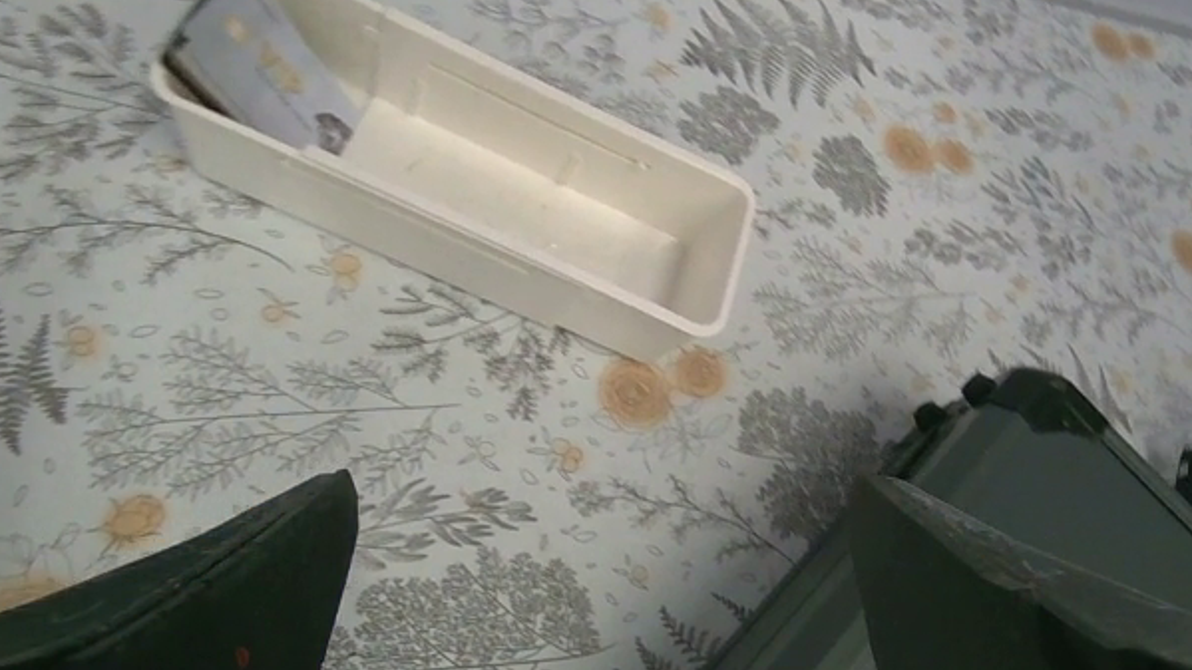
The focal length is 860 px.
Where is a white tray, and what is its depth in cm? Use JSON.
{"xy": [506, 189], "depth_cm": 45.5}
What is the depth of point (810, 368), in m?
0.490
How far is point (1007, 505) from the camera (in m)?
0.375
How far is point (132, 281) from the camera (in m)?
0.377
